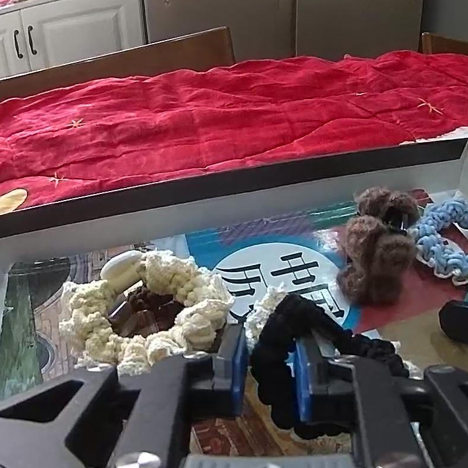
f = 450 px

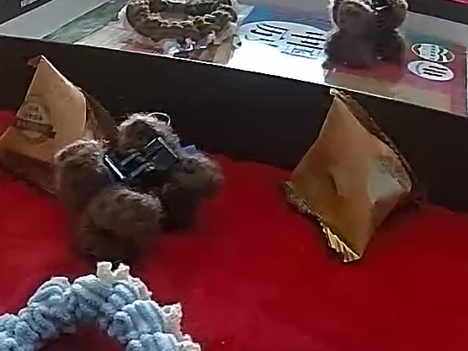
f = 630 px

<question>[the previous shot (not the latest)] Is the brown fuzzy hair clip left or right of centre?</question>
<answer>right</answer>
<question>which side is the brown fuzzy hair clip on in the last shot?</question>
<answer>left</answer>
